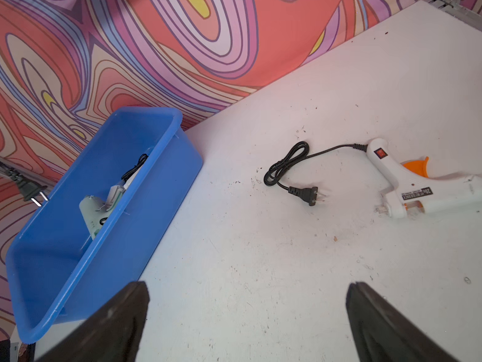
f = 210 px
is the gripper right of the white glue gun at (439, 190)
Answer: no
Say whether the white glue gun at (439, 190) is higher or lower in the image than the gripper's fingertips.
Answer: higher
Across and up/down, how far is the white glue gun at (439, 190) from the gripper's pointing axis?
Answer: right by 21.9 centimetres, down by 3.3 centimetres
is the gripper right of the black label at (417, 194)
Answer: no
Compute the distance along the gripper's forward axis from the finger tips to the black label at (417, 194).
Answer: about 15.4 centimetres
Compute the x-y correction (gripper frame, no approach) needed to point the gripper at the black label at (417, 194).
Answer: right by 20.0 centimetres, down by 4.1 centimetres
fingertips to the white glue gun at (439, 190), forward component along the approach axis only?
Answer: about 14.9 centimetres
